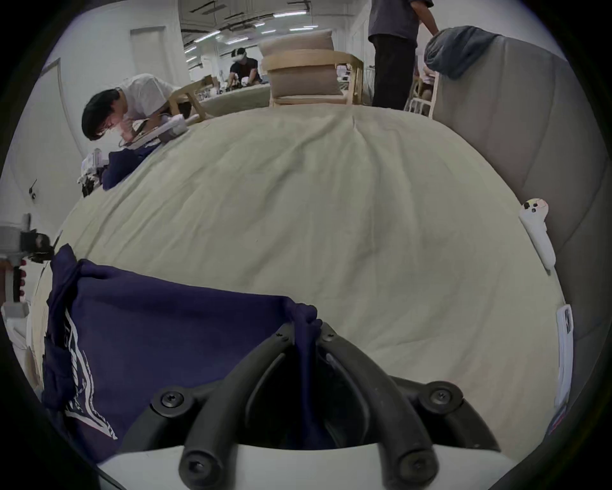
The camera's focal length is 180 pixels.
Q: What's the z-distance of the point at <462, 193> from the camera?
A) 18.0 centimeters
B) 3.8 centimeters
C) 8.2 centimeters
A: A
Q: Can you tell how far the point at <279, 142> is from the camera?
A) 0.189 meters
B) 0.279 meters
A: B
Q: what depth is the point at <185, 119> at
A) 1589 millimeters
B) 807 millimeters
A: B
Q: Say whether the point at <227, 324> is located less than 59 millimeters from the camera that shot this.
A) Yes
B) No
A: B
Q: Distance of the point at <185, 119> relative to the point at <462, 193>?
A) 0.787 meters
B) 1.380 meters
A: B
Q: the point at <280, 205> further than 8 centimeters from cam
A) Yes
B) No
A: A
